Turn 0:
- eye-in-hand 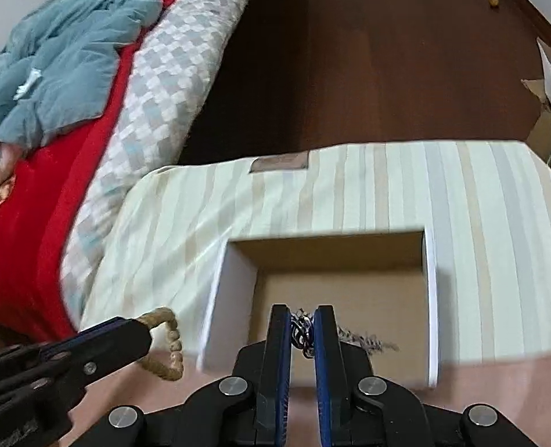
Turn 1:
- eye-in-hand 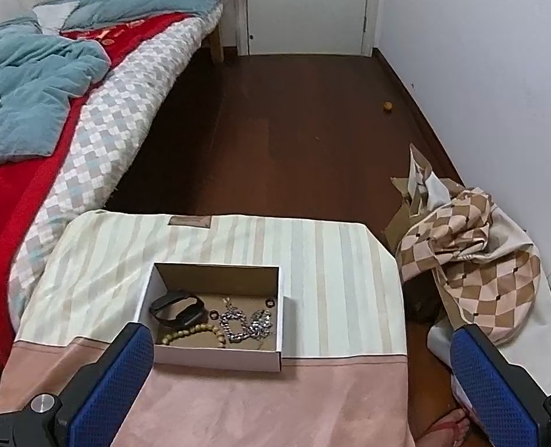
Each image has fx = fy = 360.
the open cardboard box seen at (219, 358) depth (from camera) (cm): 40.7
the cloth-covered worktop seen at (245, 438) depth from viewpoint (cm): 37.5
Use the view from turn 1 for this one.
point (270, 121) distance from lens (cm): 169.7
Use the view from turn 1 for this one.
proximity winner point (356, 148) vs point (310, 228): point (310, 228)
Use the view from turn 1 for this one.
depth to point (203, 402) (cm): 40.7
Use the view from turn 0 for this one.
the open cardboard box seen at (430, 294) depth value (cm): 23.5
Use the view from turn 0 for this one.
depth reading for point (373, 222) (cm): 36.1
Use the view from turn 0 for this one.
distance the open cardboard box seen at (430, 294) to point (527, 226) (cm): 15.3
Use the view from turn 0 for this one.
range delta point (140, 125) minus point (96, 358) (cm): 47.2
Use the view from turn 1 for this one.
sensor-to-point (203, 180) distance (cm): 139.5
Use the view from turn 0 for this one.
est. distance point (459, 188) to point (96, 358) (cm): 35.2
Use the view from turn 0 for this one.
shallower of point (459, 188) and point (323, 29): point (459, 188)
